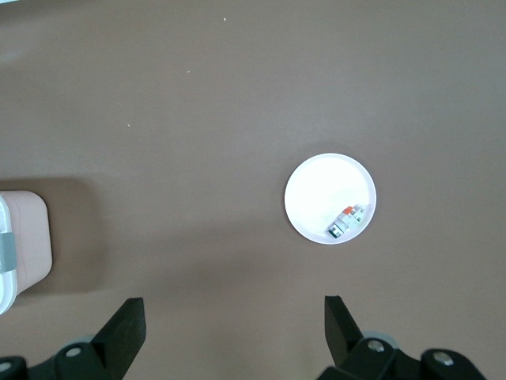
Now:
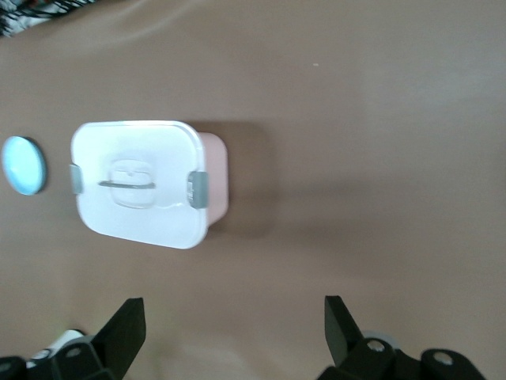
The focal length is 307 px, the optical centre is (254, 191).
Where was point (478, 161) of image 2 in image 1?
[262, 200]
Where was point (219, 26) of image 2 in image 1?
[30, 87]
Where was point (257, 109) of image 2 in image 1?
[77, 165]
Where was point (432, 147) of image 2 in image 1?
[229, 191]
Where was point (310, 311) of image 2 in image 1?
[149, 356]
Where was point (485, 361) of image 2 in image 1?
[292, 359]
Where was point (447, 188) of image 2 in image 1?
[244, 222]
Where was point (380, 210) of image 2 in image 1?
[197, 247]
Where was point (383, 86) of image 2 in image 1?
[186, 143]
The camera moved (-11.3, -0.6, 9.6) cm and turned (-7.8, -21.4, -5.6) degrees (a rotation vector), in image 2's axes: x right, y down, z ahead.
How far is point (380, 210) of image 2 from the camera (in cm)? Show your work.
Same point in image 1: (197, 247)
Lens distortion: small
With the camera's turn undone = (197, 247) rotated by (7.8, 21.4, 5.6) degrees = (310, 204)
Shift in x = 310 - 380 = -70 px
Pixels from centre = 310 - 254 = 56 px
Depth = (focal length * move right - pixels from centre * move ahead) / shift = (307 * (-11.3) - 56 * 9.6) / (-70) = (-3469.1 - 537.6) / (-70) = -4006.7 / (-70) = 57.2 cm
